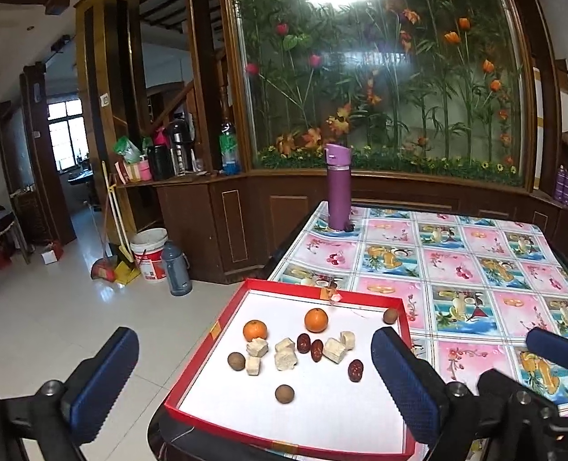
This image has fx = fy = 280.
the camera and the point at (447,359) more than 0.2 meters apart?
yep
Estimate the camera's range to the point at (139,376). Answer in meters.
1.074 meters
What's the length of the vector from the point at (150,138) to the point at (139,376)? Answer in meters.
1.713 meters
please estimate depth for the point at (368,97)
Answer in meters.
1.338 meters
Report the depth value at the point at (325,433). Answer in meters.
0.224 meters
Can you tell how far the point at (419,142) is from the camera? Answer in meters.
1.369 meters
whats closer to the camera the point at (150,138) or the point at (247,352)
the point at (247,352)
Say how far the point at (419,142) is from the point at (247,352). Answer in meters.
1.477 meters
